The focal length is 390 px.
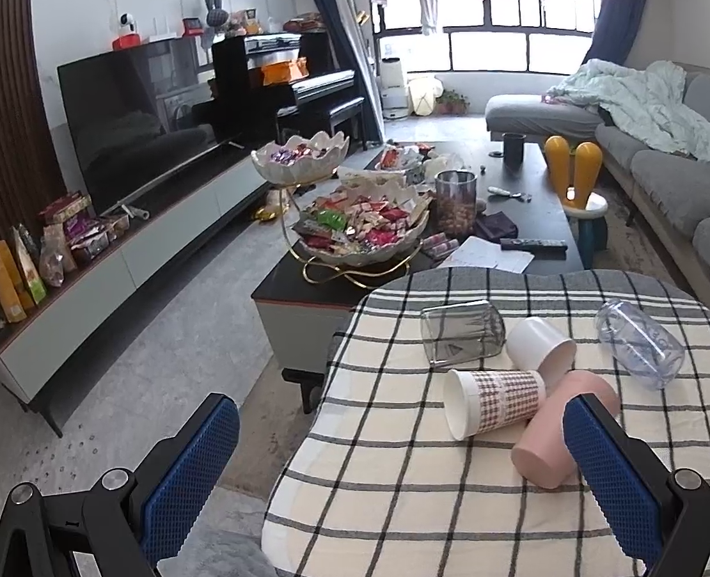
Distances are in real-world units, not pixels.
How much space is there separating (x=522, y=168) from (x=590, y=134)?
124.5 centimetres

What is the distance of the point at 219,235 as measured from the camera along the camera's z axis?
2155 mm

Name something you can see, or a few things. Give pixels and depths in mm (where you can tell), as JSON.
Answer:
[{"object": "pink cup", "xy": [553, 443], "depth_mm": 292}, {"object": "TV cabinet", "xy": [105, 261], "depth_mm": 1261}, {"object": "dark coffee table", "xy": [293, 286], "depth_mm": 835}, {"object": "clear plastic cup", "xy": [639, 344]}, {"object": "brown patterned paper cup", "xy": [496, 402], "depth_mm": 346}, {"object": "white cup", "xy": [540, 347], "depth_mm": 387}]

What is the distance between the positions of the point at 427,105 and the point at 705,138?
3.471 meters

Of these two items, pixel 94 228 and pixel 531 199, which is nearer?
pixel 531 199

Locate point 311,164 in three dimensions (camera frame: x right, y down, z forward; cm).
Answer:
(-8.2, -22.2, 68.3)

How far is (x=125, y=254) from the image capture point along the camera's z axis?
1.358 metres

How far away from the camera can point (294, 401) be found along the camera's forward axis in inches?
43.00

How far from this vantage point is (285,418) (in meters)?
1.040

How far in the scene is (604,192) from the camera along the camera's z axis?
1969 mm

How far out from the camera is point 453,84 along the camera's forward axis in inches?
165.62

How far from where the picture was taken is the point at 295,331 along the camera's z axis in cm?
84.4

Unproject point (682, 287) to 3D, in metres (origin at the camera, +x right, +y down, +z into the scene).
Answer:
(1.246, -0.001, 1.125)

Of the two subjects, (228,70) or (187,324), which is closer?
(187,324)

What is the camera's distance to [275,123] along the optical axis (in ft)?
7.575

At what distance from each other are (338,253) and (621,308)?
50.6 cm

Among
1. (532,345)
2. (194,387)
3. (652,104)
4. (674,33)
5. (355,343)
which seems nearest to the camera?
(532,345)

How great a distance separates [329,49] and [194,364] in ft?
9.875
